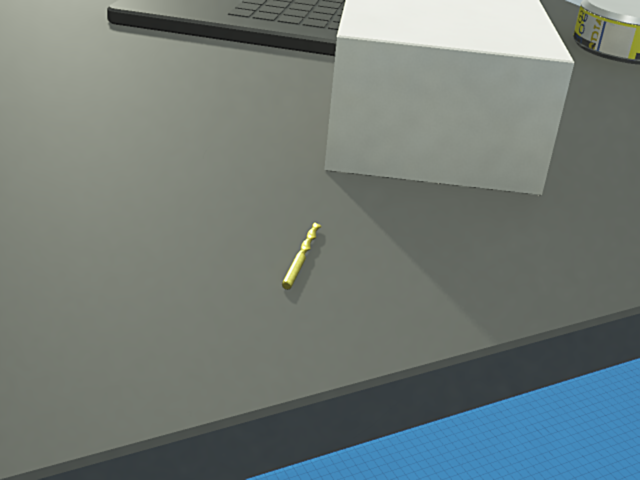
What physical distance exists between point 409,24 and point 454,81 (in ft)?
0.142

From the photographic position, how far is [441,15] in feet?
1.444

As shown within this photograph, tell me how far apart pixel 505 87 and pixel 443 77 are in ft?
0.098

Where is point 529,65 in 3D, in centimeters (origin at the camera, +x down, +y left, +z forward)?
(-8.2, -9.8, 39.2)

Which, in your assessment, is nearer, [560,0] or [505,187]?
[505,187]

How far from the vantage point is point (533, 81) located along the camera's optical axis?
395 mm

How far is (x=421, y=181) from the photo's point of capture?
427mm

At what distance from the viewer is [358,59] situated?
0.398 m

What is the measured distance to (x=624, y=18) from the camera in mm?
626

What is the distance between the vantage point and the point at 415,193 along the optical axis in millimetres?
415

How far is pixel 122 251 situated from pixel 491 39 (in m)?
0.205

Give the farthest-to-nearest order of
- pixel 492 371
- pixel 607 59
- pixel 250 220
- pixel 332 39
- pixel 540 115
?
1. pixel 607 59
2. pixel 332 39
3. pixel 540 115
4. pixel 250 220
5. pixel 492 371

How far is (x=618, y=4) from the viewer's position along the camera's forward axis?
655 mm

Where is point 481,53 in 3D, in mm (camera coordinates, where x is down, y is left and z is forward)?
(-87, -76, 391)

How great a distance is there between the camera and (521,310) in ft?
1.090

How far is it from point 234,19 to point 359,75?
23.9 centimetres

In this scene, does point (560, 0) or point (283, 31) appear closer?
point (283, 31)
